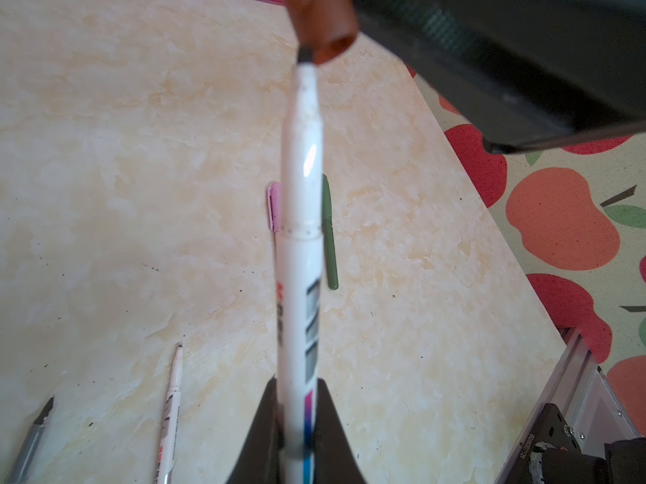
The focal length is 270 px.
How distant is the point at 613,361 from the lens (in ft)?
1.837

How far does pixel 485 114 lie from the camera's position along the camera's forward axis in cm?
7.5

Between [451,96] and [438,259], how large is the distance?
39.2 cm

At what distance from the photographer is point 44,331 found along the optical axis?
17.2cm

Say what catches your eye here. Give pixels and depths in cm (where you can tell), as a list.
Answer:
- short brown plastic tube cap [326, 25]
- white printed plastic pen [299, 251]: 5.6 cm

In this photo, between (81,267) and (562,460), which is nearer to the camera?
(81,267)

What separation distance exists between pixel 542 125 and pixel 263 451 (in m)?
0.100

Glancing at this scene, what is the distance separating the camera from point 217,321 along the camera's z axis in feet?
0.774

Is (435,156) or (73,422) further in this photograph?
(435,156)

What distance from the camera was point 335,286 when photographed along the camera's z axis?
0.309 metres

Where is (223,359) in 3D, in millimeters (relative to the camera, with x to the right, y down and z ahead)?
(-87, 95, 229)

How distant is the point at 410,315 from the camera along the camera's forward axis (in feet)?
1.192

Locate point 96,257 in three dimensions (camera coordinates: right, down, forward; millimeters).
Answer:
(-184, 12, 201)

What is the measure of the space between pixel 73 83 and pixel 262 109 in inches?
7.79

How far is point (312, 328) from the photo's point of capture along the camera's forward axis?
0.062 metres

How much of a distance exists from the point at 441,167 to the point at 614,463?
41.8cm

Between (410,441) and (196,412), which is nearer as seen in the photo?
(196,412)

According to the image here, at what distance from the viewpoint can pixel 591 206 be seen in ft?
1.701
